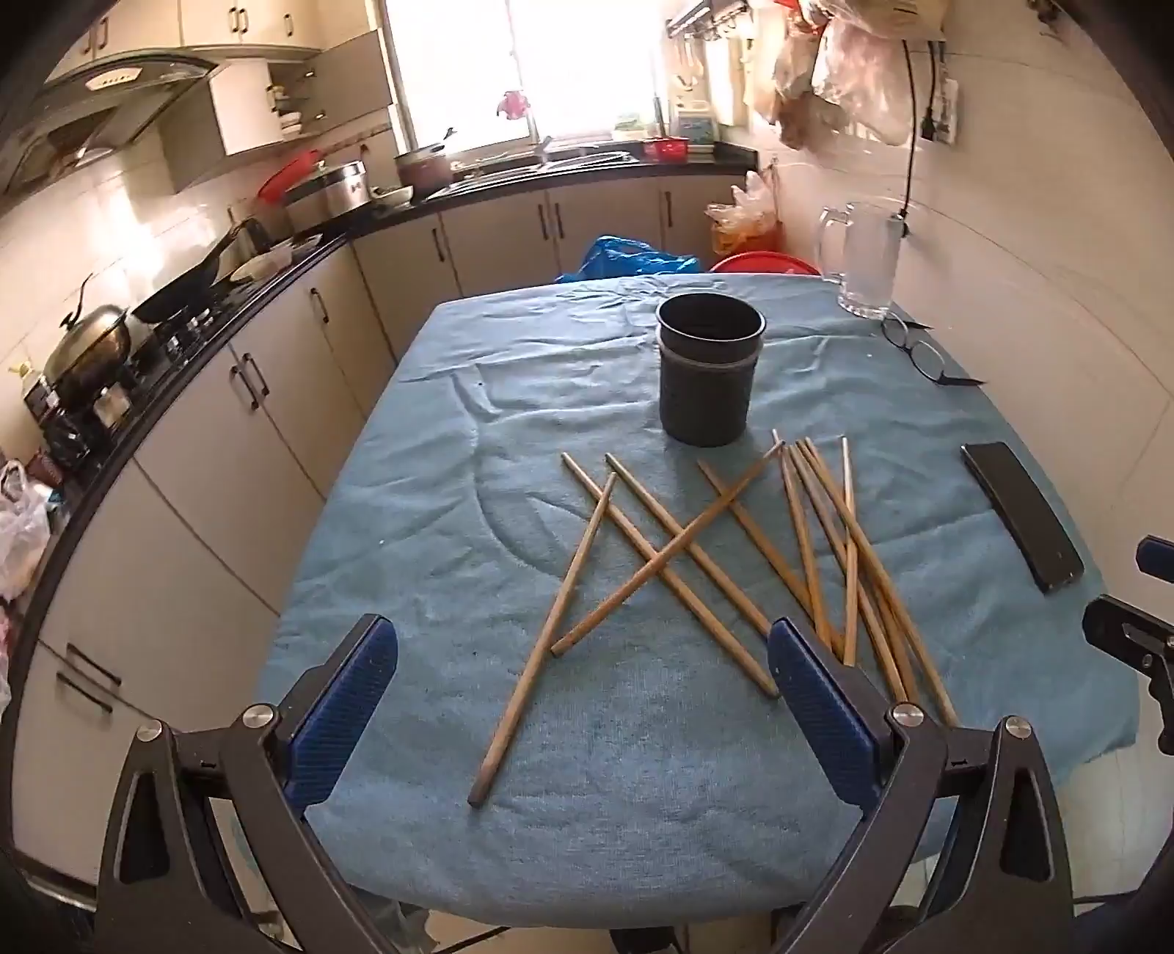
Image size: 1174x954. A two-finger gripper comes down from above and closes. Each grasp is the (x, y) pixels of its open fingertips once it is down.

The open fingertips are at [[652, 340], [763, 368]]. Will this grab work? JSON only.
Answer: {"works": true}

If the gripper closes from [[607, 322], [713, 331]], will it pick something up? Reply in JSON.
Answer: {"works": false, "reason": "finger_hits_object"}

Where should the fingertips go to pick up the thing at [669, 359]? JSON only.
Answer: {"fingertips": [[652, 343], [768, 353]]}

